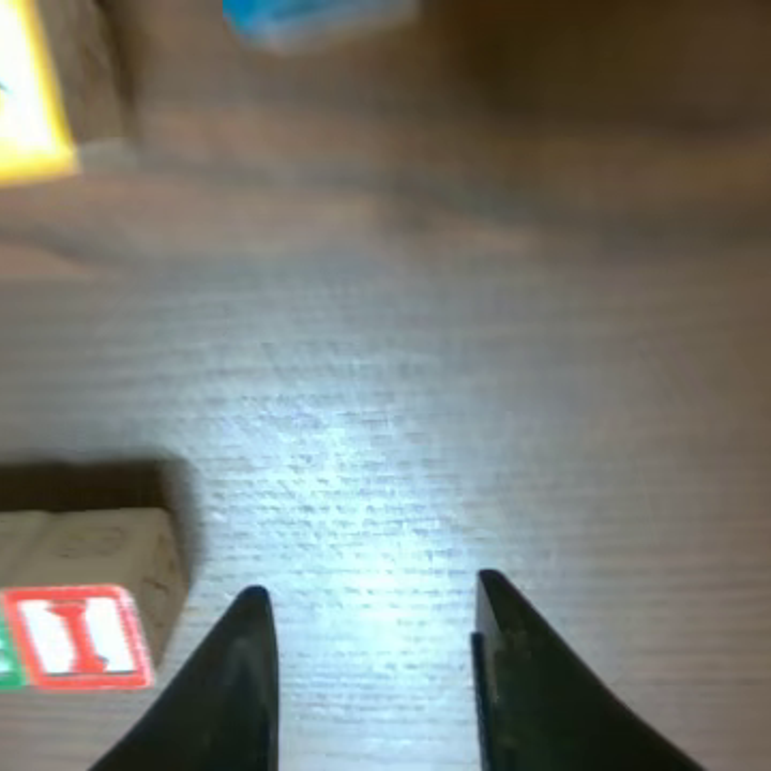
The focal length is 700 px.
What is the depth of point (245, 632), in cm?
7.8
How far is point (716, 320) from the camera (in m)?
0.147
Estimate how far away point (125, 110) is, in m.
0.139
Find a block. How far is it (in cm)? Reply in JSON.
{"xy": [99, 575], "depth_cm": 15.2}
